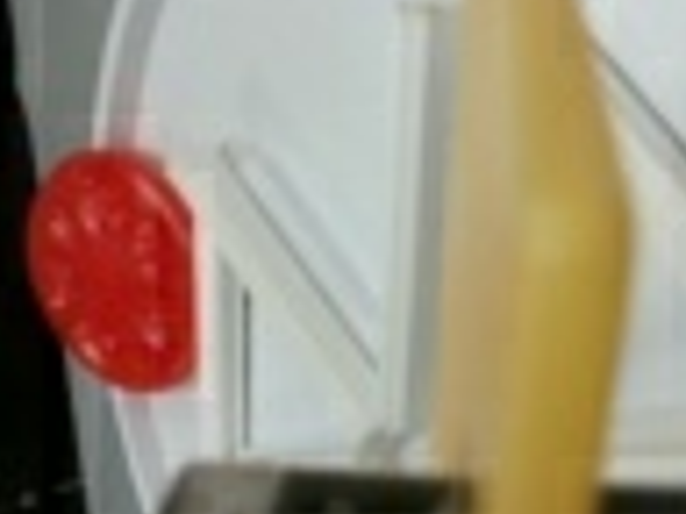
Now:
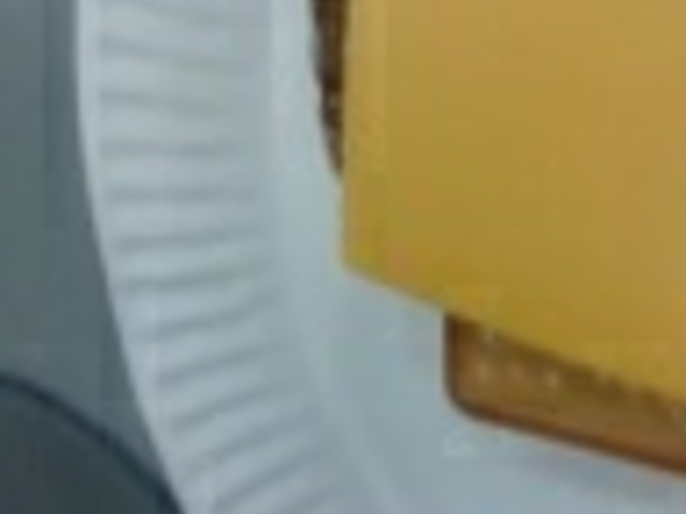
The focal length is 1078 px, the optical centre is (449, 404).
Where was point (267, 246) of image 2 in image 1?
out of view
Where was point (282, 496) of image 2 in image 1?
out of view
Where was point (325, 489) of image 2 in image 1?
out of view
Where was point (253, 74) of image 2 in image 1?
out of view
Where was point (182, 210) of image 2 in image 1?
out of view
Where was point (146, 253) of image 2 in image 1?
out of view
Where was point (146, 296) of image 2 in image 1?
out of view
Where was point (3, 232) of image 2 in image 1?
out of view
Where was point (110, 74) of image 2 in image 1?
out of view
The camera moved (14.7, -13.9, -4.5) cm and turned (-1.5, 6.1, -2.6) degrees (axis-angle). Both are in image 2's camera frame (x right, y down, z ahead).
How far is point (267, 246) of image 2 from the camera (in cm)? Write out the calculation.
Same point in image 1: out of view, so can't triangulate
Estimated depth ≈ 20.2 cm
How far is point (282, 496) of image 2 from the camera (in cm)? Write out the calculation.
Same point in image 1: out of view, so can't triangulate
Estimated depth ≈ 20.5 cm
